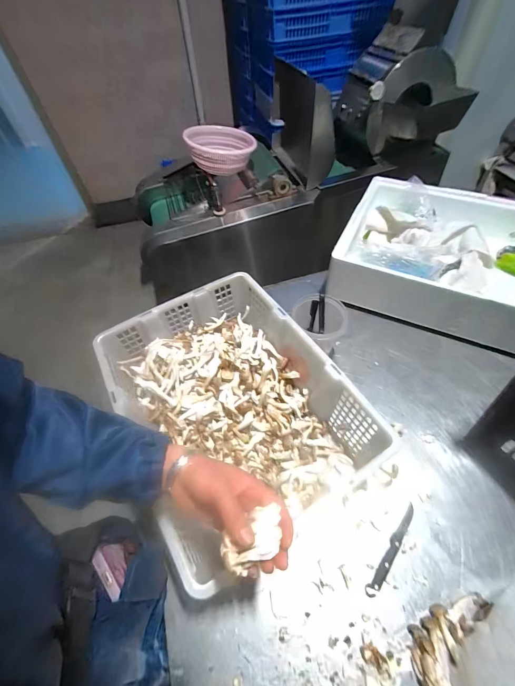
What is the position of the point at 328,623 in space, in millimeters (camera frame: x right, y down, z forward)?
(108, 427, 464)

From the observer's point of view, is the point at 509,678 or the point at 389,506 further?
the point at 389,506

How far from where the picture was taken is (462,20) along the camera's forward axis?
1.229 m

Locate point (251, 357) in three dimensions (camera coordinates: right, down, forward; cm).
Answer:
(-1.3, 3.3, 66.6)

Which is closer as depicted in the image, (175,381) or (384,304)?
(175,381)

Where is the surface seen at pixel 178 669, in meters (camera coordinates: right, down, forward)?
(-0.114, 0.470, 0.439)

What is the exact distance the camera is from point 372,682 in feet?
1.387

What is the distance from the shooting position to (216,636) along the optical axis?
0.457m

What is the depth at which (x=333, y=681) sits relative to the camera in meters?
0.425

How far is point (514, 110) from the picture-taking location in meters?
1.543

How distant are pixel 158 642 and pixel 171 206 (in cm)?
151.8

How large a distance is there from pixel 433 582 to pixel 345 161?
1749 mm

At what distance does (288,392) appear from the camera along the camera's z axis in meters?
0.671

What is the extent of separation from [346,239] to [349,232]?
0.101 ft

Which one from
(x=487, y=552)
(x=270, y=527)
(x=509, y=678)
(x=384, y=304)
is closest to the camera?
(x=270, y=527)

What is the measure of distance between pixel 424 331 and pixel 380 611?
2.002 ft

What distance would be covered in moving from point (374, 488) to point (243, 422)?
27.3 cm

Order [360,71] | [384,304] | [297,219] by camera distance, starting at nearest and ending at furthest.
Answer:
[384,304] → [297,219] → [360,71]

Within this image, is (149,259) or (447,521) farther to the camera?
(149,259)

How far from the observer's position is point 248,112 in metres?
2.252

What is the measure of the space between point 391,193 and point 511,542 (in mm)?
981

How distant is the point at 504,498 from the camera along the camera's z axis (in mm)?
573

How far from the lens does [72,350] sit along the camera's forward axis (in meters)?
1.609
